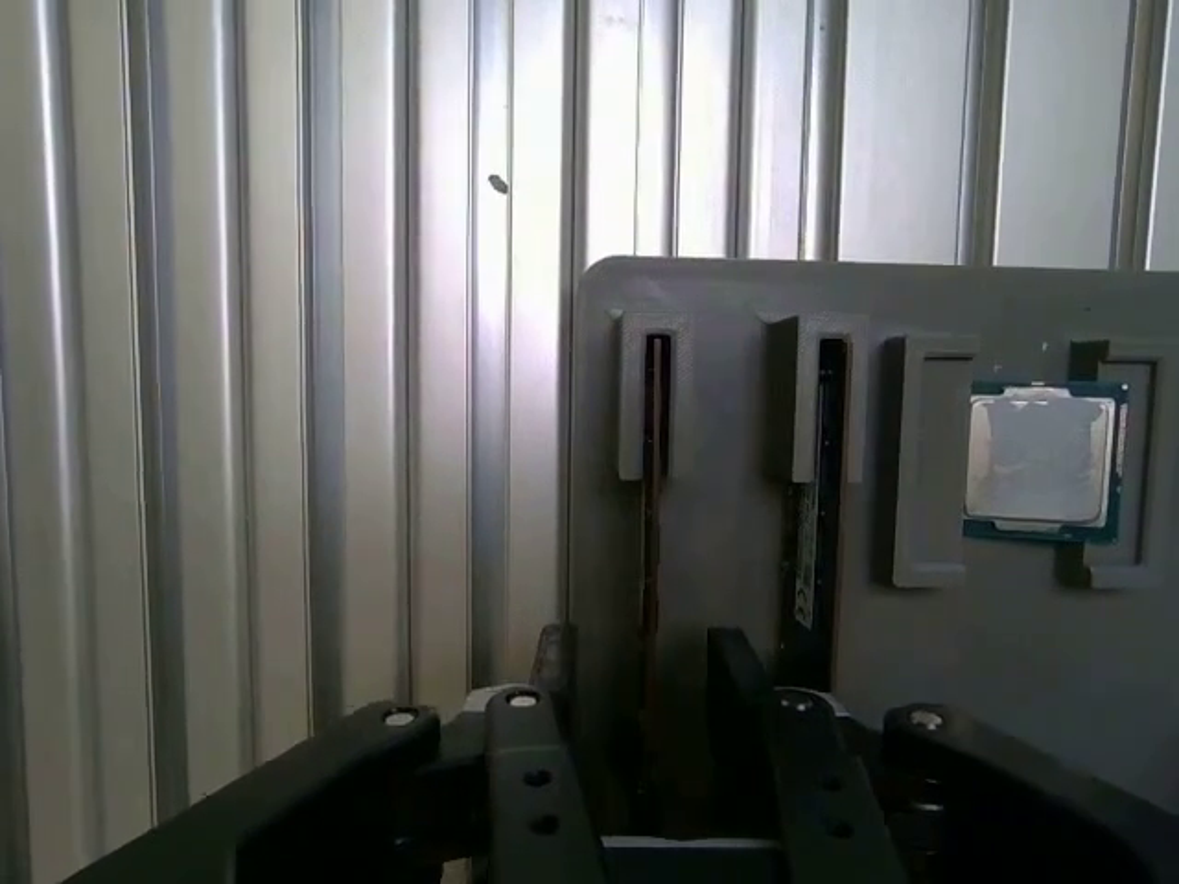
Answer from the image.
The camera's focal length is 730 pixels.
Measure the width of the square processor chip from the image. 33 millimeters
